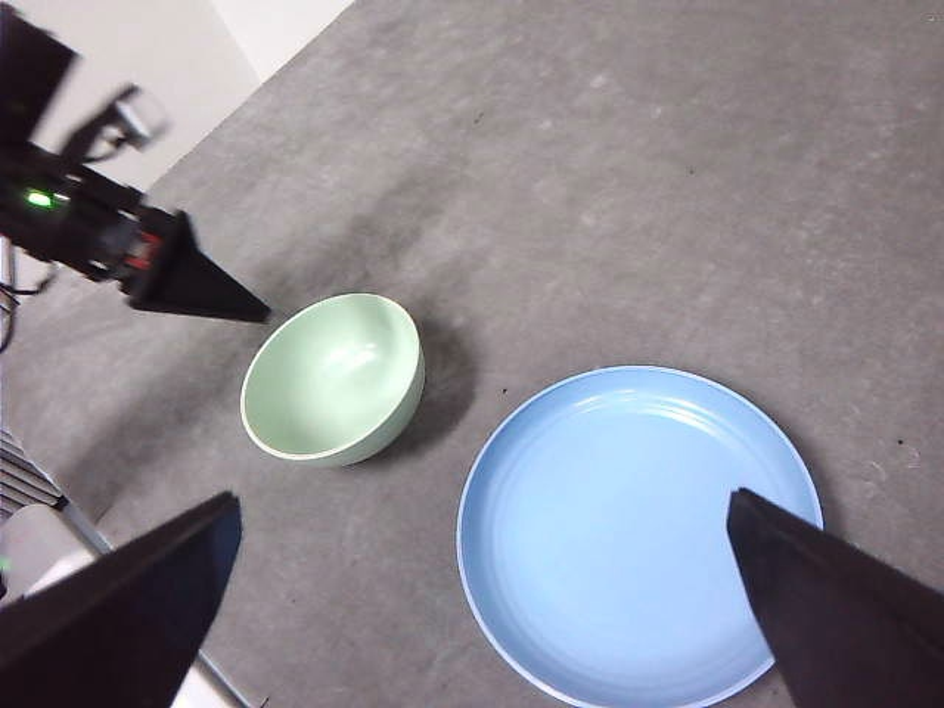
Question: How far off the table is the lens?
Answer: 39.2 centimetres.

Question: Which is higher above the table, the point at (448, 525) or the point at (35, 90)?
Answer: The point at (35, 90).

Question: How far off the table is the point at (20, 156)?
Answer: 24.1 centimetres.

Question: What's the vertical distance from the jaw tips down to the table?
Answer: 27.9 centimetres.

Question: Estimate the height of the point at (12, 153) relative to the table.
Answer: 24.5 centimetres.

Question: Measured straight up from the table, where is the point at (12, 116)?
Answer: 26.0 centimetres.

